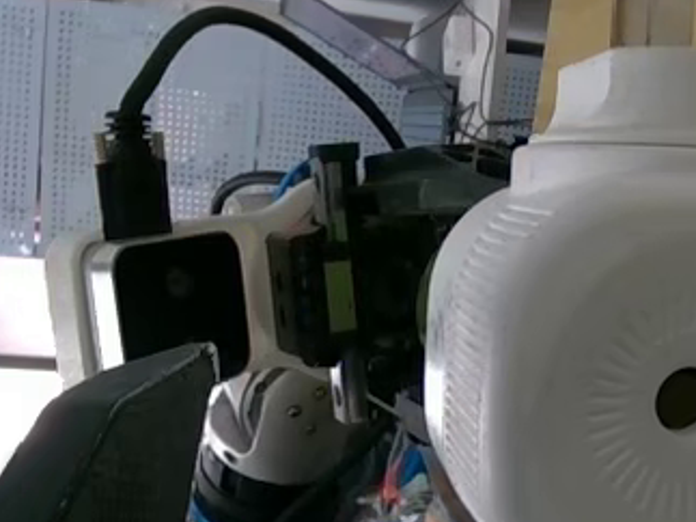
Operator: Depth to the spot at x=348, y=389, please. Measure in cm.
Robot: ~23.3 cm
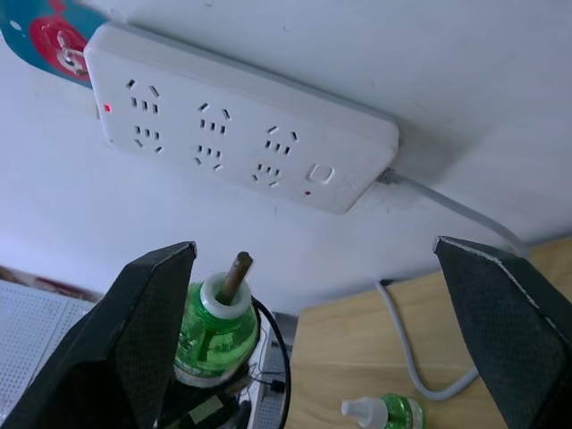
Operator: Depth to the spot at x=503, y=316, please. Measure in cm.
Robot: ~7.2 cm
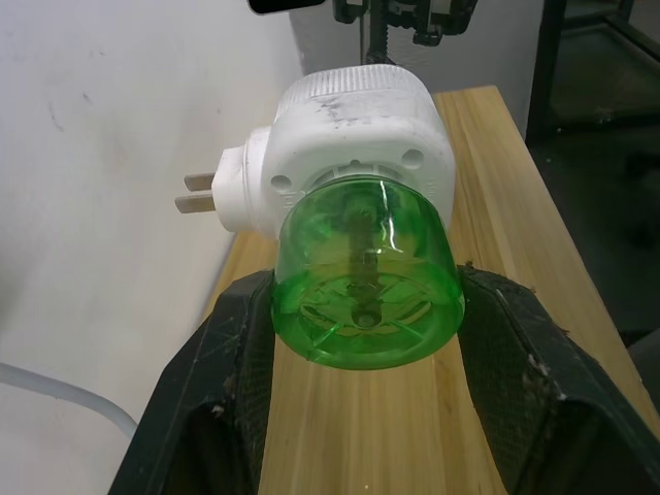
Operator: Depth to the spot at x=360, y=447, please. Measure in cm.
Robot: ~23.9 cm
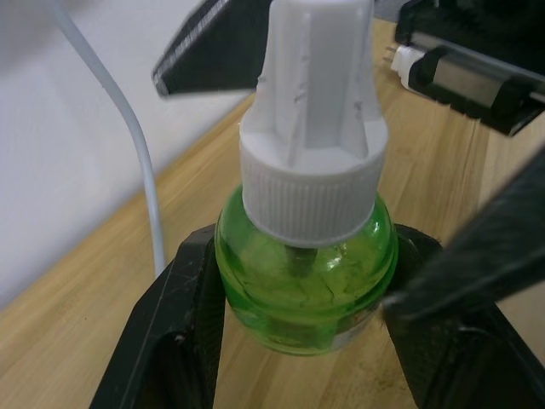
Operator: Depth to the spot at x=197, y=370, please. Measure in cm.
Robot: ~6.1 cm
